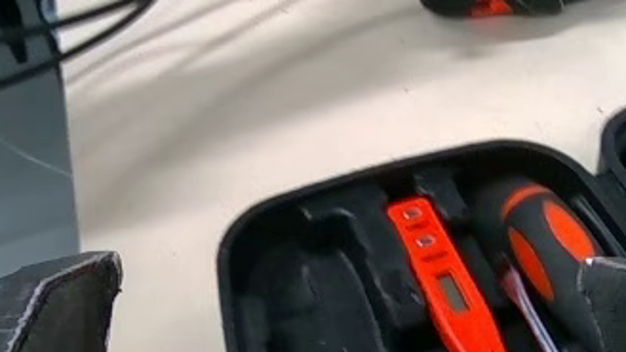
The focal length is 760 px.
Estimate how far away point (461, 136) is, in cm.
32.5
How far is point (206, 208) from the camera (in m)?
0.309
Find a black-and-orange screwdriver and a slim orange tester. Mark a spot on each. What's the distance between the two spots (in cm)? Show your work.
Black-and-orange screwdriver: at (548, 248), depth ~ 25.2 cm
Slim orange tester: at (455, 309), depth ~ 24.4 cm
Difference across the image ~ 3.8 cm
Depth difference = 25.2 - 24.4 = 0.8 cm
Total distance = sqrt(difference across the image**2 + depth difference**2) = sqrt(3.8**2 + 0.8**2) = 3.9 cm
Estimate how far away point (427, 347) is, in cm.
24.8
